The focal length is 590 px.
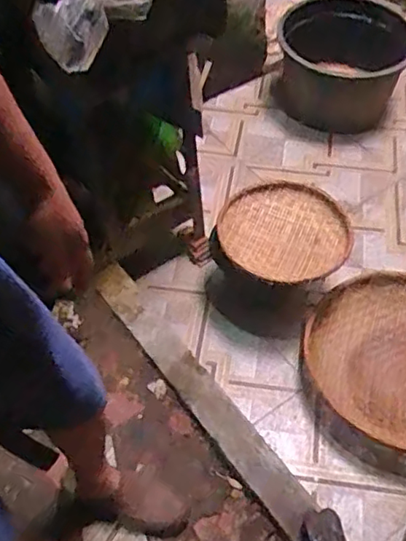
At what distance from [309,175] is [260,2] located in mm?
690

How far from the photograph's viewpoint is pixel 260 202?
172.1 centimetres

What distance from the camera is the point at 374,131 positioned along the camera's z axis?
7.685 ft

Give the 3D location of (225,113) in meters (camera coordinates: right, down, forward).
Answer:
(0.087, -0.599, 2.257)

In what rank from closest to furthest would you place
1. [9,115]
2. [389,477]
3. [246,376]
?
[9,115]
[389,477]
[246,376]

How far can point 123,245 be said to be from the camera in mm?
1658

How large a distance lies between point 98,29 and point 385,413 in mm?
1159

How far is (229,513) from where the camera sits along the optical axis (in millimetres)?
1234

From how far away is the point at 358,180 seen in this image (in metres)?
2.023

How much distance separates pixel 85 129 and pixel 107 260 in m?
0.432

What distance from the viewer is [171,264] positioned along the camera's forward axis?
5.960 feet

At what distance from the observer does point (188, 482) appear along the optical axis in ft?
4.204

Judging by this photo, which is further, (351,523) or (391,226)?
(391,226)

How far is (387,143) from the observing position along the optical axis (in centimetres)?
224.5

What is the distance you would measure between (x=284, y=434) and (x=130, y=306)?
51.9cm

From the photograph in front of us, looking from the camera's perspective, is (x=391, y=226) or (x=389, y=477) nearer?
(x=389, y=477)

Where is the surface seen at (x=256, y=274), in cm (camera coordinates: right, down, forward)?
(13.9, 1.2, 152.5)

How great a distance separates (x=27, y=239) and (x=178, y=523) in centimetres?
82.0

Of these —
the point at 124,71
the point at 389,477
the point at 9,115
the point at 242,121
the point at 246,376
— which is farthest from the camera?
the point at 242,121

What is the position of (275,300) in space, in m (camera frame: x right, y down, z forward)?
(0.217, 0.090, 1.756)

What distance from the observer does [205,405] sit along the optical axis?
4.495 ft

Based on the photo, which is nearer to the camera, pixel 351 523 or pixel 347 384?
pixel 351 523

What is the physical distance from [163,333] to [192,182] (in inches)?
18.70
